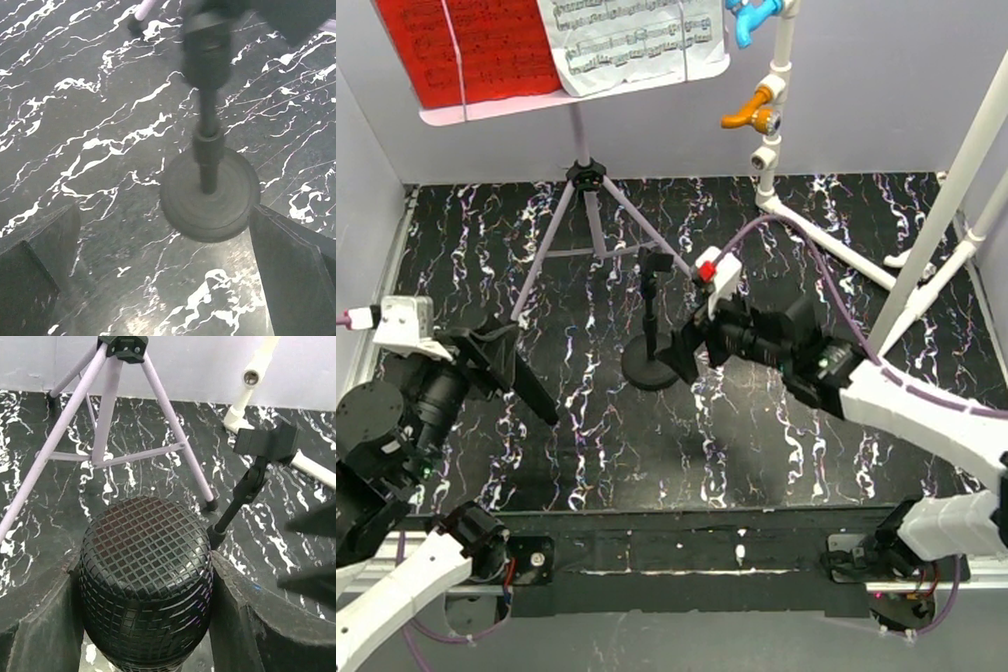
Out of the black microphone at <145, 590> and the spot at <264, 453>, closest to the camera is the black microphone at <145, 590>.
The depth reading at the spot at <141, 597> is 9.6 cm.
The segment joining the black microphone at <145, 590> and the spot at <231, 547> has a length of 52.6 cm.
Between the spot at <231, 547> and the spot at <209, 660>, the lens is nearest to the spot at <209, 660>.
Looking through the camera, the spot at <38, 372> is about 69.3 cm away.
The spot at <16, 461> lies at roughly 59.2 cm from the camera.
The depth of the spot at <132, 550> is 10.9 cm.
